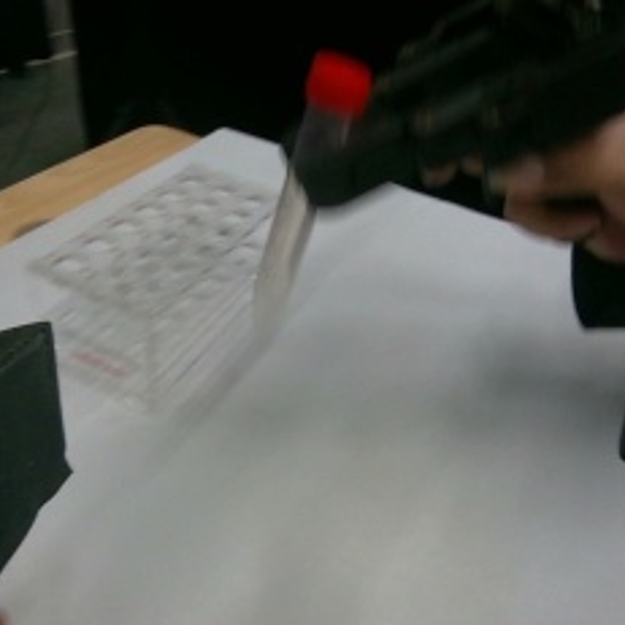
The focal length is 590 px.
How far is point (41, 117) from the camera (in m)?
2.072
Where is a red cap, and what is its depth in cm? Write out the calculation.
Position in the image: (339, 77)
Endpoints: (308, 74), (368, 91)
Size in the image = sqrt((368 - 308)^2 + (91 - 74)^2) = 62 px
Physical size ≈ 2.1 cm
Depth = focal length * physical size / size in the image = 590 * 2.1 / 62 = 20.0 cm
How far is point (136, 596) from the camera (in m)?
0.259
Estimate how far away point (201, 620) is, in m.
0.254
